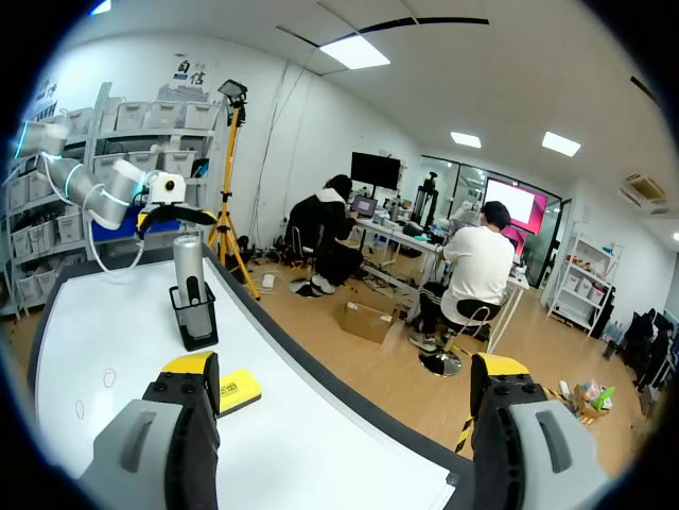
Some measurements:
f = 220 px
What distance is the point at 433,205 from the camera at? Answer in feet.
14.0ft
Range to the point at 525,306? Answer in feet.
9.4ft
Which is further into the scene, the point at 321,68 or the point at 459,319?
The point at 321,68
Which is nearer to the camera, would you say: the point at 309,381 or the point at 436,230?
The point at 309,381
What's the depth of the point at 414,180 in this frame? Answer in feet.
17.7ft
